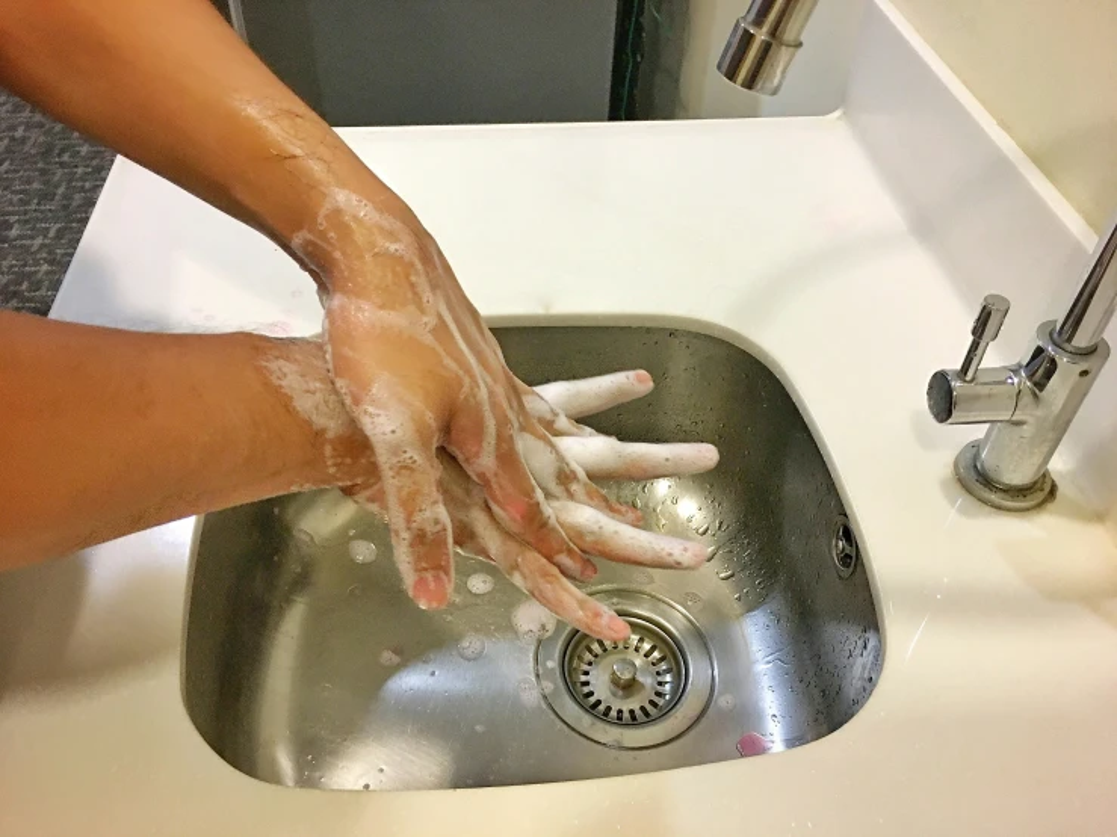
the drain strainer distance from viewpoint = 87 centimeters
grip width for the drain strainer = 11 centimeters
